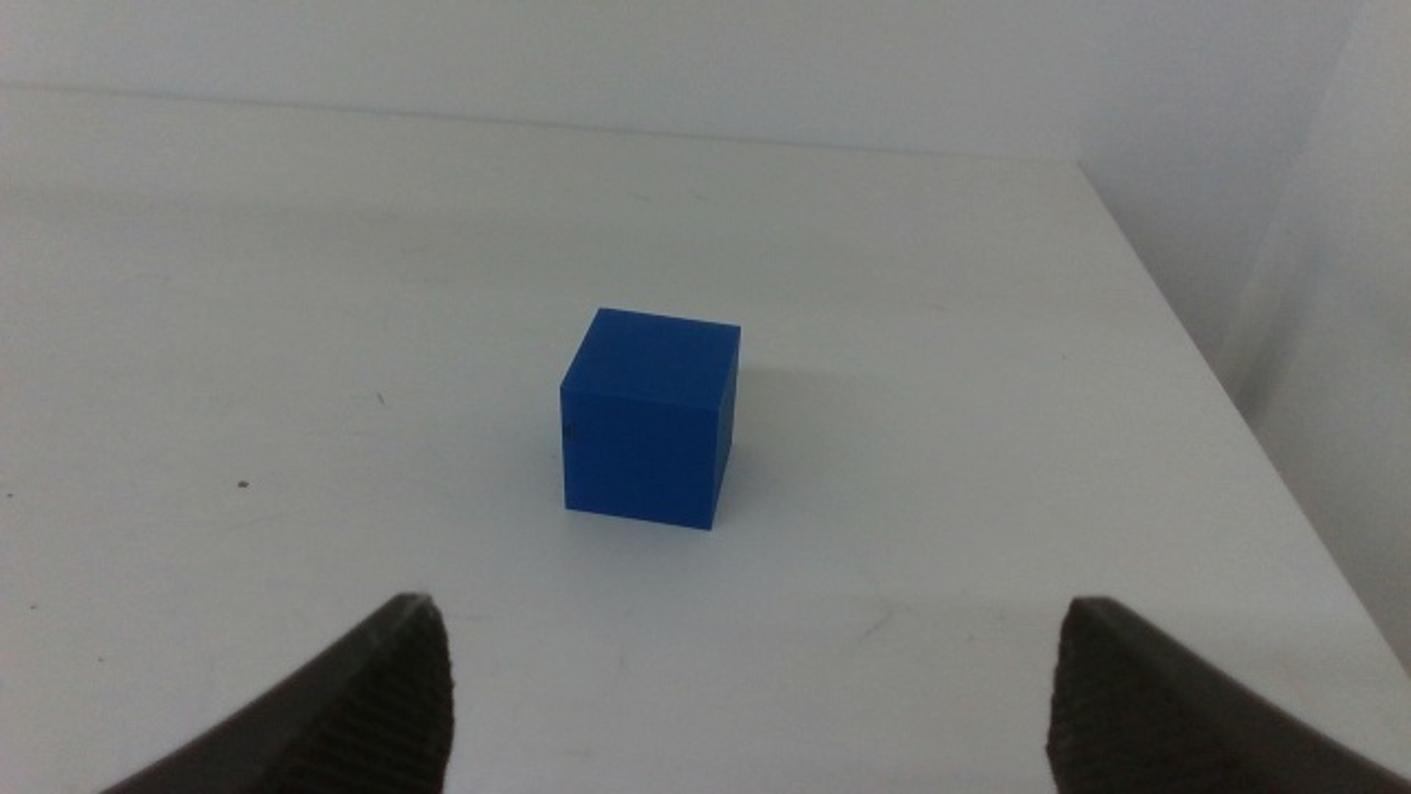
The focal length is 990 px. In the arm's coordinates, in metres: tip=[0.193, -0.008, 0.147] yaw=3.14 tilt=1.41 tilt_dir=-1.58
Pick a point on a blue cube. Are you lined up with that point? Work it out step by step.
Blue cube: at (649, 382)
Going straight down, the gripper lands: below the image
Gap right in the image: about -0.021 m
Gap up in the image: about 0.180 m
Image right, in the arm's axes = (cos(yaw), sin(yaw)) = (cos(3.14), sin(3.14)) = (-1.000, 0.002)
Image up, in the arm's axes = (-sin(yaw), cos(yaw)) = (-0.002, -1.000)
Move = gap right * image right + gap up * image up = -0.021 * (-1.000, 0.002) + 0.180 * (-0.002, -1.000) = (0.021, -0.180) m
New position = tip + move = (0.193, -0.008) + (0.021, -0.180) = (0.214, -0.188) m
Length of the move = sqrt(0.021^2 + (-0.180)^2) = 0.181 m
Lined up (within 0.02 m)? 0.181 >= 0.02, so no
